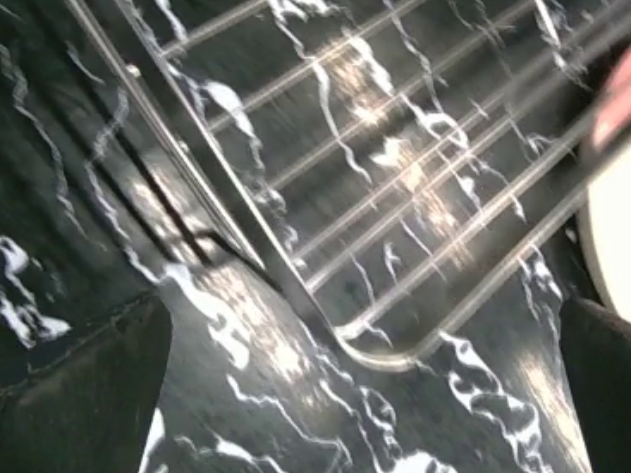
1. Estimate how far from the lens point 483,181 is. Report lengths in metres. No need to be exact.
0.34 m
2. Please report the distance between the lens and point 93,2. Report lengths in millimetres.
248 mm
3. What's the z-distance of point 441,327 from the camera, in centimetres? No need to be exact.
33 cm
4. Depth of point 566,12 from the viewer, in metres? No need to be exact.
0.36 m
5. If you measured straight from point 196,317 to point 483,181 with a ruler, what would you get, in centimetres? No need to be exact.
16 cm
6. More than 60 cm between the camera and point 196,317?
no
